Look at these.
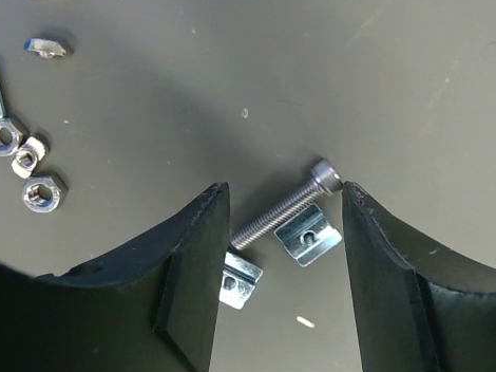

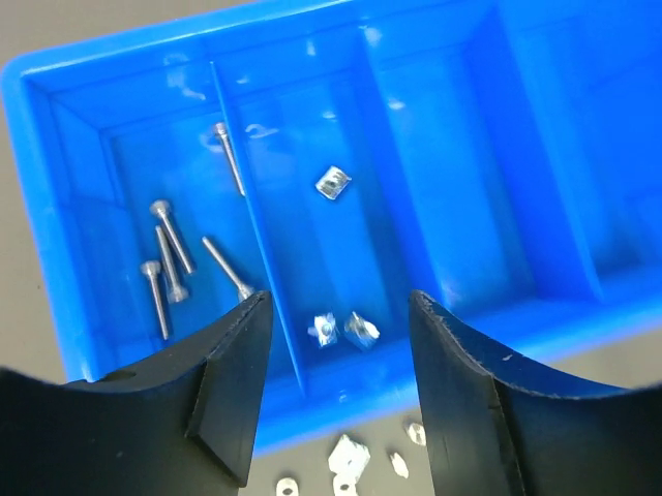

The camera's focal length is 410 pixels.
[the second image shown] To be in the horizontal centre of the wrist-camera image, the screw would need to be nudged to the right.
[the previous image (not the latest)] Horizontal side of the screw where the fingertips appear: left
